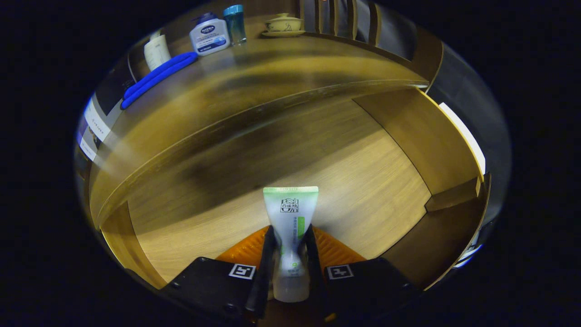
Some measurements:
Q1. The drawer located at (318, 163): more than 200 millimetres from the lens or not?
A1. no

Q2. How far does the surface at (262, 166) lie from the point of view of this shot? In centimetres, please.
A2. Close to 16.9 centimetres.

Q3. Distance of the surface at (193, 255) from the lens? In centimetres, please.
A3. Estimated at 12.0 centimetres.

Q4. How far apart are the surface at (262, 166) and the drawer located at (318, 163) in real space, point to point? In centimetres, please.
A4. They're about 6.5 centimetres apart.

